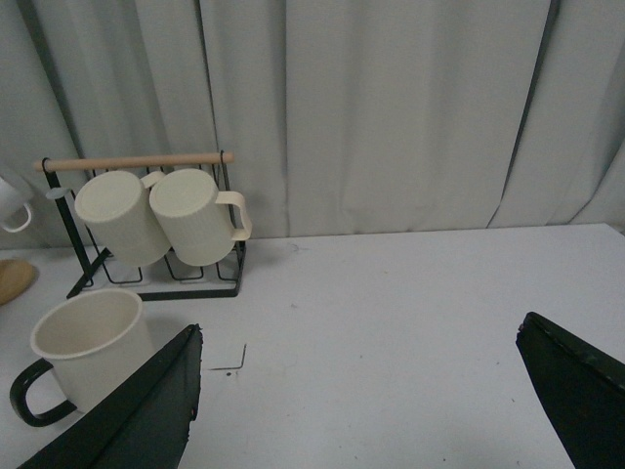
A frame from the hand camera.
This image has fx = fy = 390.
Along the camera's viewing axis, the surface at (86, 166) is 47.7 cm out.
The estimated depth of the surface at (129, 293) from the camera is 38.7 cm.
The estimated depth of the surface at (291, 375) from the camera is 40.9 cm.
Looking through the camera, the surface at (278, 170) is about 57.2 cm away.
